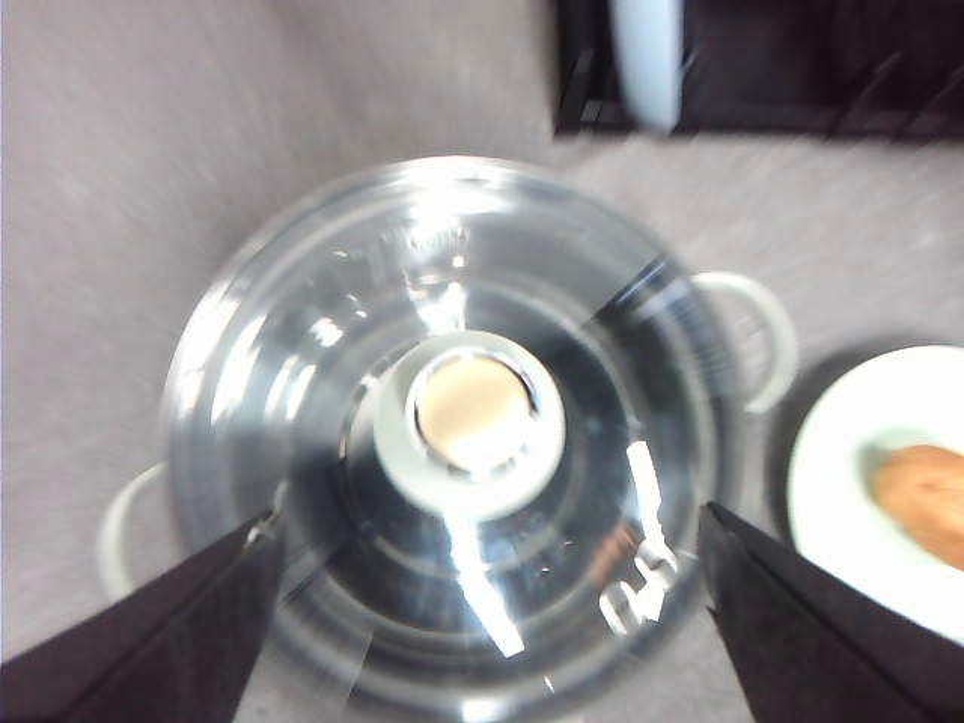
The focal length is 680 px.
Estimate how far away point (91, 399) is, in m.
0.417
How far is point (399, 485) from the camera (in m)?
0.255
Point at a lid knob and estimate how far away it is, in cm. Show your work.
Position in the image: (469, 408)
Endpoints: (438, 455), (507, 368)
Apparent size = sqrt((507 - 438)^2 + (455 - 368)^2) = 111 px
Real size: about 3.8 cm
Depth = focal length * real size / apparent size = 680 * 3.8 / 111 = 23.3 cm
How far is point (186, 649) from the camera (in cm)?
9.0
